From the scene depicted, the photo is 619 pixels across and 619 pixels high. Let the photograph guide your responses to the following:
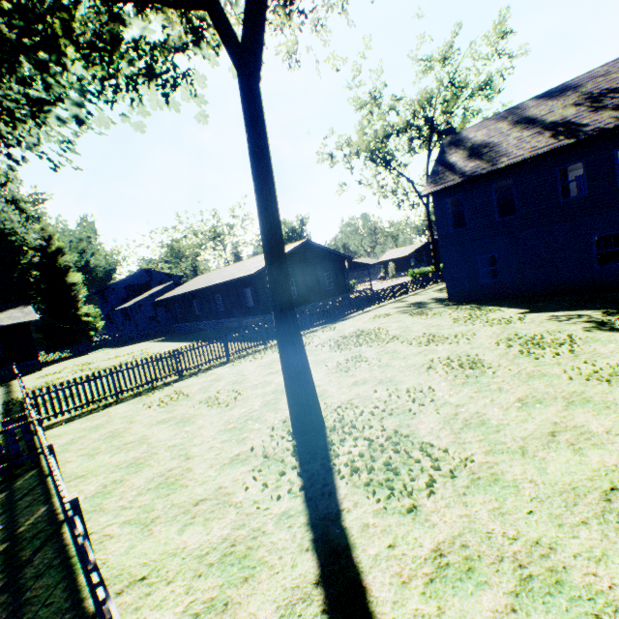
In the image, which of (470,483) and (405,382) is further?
(405,382)

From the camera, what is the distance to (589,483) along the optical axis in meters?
3.78

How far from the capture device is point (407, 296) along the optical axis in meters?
28.1

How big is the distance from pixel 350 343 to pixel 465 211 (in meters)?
11.3

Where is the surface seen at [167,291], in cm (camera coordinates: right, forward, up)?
(-1927, 4209, 243)

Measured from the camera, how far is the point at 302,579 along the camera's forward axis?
3281mm

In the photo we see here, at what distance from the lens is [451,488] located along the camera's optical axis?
413 centimetres

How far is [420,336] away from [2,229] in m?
45.5

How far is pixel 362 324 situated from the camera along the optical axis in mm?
18172

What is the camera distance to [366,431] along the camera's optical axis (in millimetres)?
6023

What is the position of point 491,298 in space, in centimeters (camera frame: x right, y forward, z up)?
(1064, 1806, 65)

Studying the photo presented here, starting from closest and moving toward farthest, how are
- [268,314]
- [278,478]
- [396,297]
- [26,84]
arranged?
[278,478]
[26,84]
[268,314]
[396,297]

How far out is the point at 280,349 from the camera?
6.23 m

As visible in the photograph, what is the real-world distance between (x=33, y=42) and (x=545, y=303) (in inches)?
912

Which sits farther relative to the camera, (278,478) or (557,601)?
(278,478)

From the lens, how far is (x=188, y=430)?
7789 millimetres

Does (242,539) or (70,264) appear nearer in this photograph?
(242,539)

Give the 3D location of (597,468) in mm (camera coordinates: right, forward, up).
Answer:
(3701, 3980, -2046)

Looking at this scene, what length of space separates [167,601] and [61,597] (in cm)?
146

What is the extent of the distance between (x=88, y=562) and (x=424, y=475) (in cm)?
400

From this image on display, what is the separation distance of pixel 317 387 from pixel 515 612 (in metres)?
6.62

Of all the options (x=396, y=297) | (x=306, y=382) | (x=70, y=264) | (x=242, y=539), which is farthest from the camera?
(x=70, y=264)

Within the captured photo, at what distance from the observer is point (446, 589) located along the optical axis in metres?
2.90
